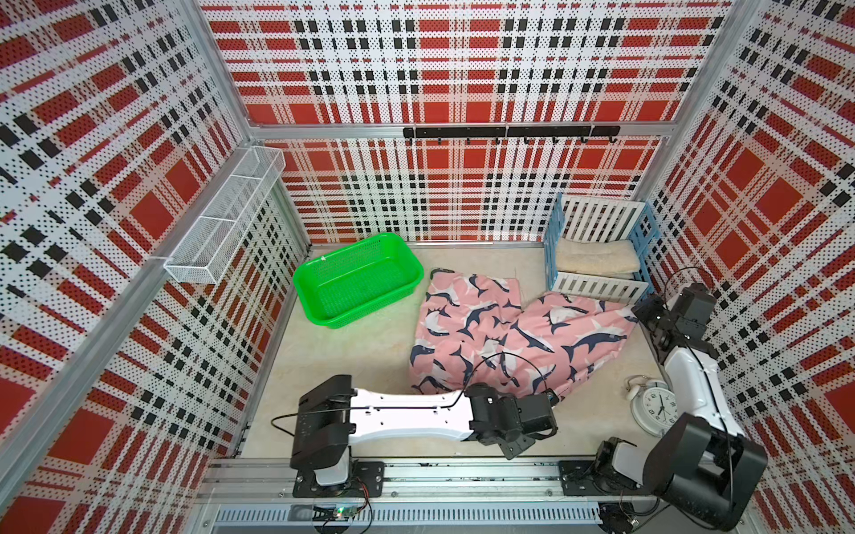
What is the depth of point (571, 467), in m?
0.760
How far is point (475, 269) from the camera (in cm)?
116.8
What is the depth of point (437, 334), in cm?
98.9
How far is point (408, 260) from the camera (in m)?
1.097
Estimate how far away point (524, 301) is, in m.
1.071
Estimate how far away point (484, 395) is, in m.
0.511
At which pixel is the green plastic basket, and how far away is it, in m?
(344, 287), 1.110 m
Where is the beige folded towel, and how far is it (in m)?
(583, 258), 1.100 m
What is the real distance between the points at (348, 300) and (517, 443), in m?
0.689
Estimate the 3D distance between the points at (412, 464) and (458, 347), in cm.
32.5
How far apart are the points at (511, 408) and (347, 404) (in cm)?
26.7
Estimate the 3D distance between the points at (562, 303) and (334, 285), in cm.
75.2
